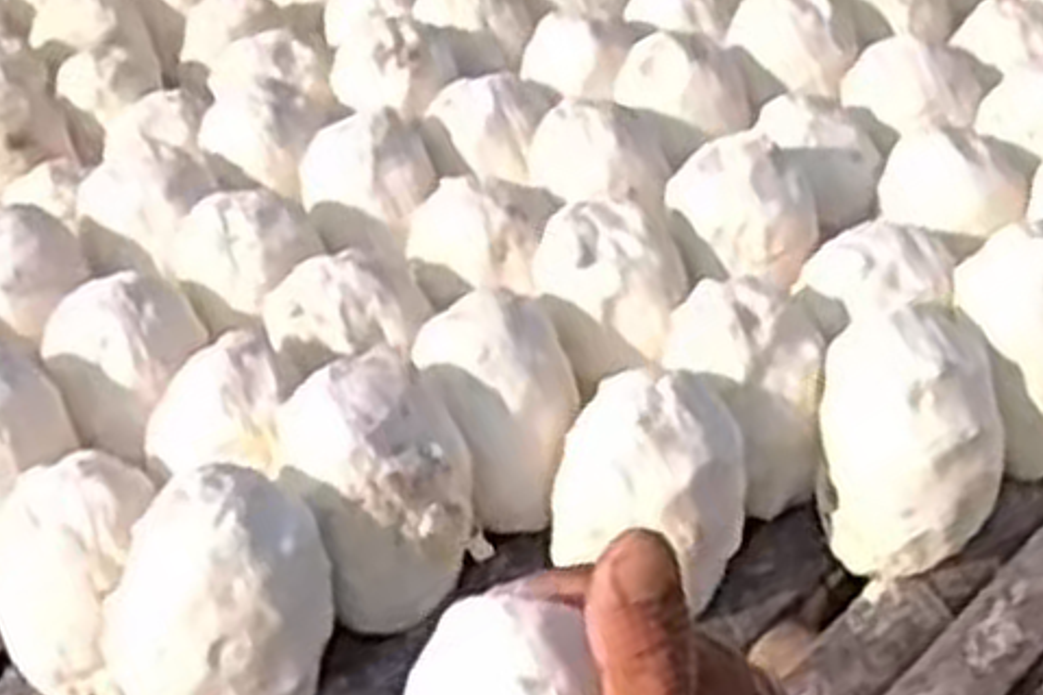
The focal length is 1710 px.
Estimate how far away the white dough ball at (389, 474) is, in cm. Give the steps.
Endpoints: (328, 363), (430, 615)
Actual span ≈ 11.8 cm
Apparent span = √((430 − 328)² + (615 − 363)²) = 272 px
Depth = focal length × actual span ÷ apparent span = 1710 × 11.8 ÷ 272 = 74.2 cm
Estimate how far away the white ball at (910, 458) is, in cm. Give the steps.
Endpoints: (910, 303), (910, 577)
Actual span ≈ 12.2 cm
Apparent span = 577 − 303 = 274 px
Depth = focal length × actual span ÷ apparent span = 1710 × 12.2 ÷ 274 = 76.1 cm
